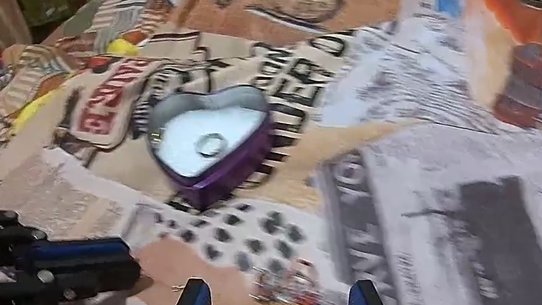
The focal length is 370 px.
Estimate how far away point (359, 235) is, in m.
0.189
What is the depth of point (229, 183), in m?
0.258
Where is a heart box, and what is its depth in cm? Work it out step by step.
Location: (219, 122)
Opposite edges: (162, 169), (266, 99)
Span in the image = sqrt((266 - 162)**2 + (169 - 99)**2) = 125 px
True span ~ 9.3 cm
Depth = focal length * true span / span in the image = 370 * 9.3 / 125 = 27.5 cm
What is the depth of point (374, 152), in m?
0.220
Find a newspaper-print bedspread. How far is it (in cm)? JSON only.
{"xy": [459, 154], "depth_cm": 22.0}
